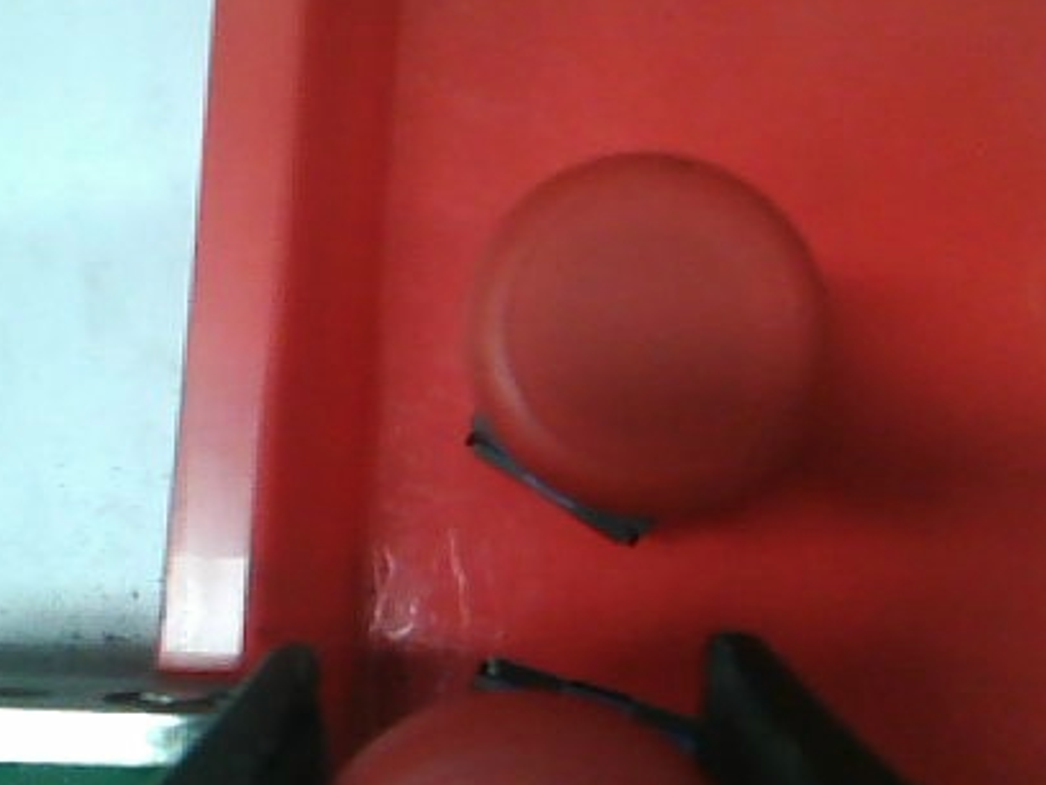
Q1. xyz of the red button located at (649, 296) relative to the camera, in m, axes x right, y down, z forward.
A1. [0.015, -0.010, 0.130]

